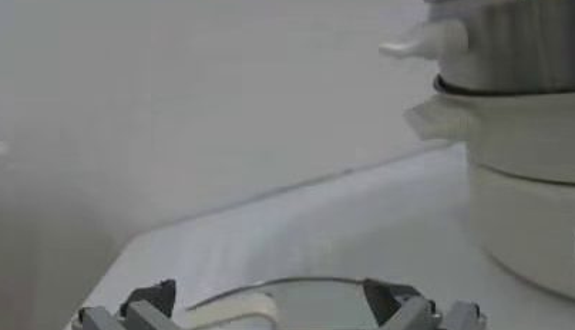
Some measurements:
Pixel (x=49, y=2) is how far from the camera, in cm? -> Approx. 65.5 cm.
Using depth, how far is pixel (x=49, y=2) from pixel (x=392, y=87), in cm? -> Approx. 51.2 cm.
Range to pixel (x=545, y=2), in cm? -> Approx. 25.9 cm.
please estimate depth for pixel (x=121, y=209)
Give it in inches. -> Approx. 29.0 in.
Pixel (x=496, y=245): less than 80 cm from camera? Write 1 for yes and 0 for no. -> 1
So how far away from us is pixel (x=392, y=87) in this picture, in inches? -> Approx. 27.1 in.
